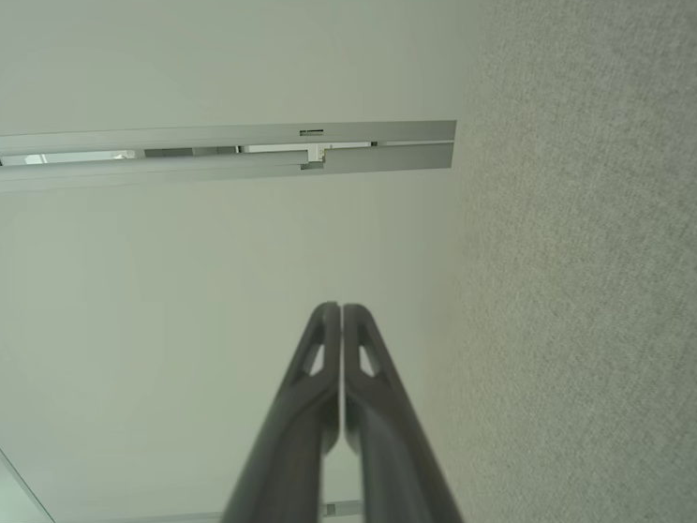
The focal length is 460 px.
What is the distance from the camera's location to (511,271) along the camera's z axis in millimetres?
282

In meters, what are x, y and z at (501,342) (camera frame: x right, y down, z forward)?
(0.097, 0.052, 0.297)

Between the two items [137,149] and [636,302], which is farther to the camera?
[137,149]

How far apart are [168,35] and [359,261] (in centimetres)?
45.4

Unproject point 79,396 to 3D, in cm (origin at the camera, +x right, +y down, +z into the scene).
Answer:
(-57.3, 28.8, 93.8)

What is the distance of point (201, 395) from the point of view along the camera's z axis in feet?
3.168

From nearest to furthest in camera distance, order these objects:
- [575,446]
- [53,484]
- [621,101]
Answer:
[621,101] < [575,446] < [53,484]

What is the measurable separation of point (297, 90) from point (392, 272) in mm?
355

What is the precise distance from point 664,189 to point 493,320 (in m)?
0.158

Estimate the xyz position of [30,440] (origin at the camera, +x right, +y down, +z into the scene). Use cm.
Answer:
(-72.8, 40.9, 99.3)

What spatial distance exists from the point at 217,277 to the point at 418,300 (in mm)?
375

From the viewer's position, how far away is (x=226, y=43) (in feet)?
2.051

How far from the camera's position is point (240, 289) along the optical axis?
834mm

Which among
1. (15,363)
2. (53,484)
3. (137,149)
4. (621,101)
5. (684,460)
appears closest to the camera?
(684,460)

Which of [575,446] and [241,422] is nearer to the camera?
[575,446]

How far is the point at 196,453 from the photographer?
1066 millimetres

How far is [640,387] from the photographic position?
0.588 feet

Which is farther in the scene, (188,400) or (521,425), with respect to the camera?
(188,400)

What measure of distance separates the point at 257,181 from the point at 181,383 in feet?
1.587

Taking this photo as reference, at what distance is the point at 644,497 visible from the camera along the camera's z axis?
0.179 metres

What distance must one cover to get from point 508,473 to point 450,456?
0.433ft

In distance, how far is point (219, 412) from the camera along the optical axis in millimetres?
999

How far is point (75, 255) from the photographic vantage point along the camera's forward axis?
0.766 m
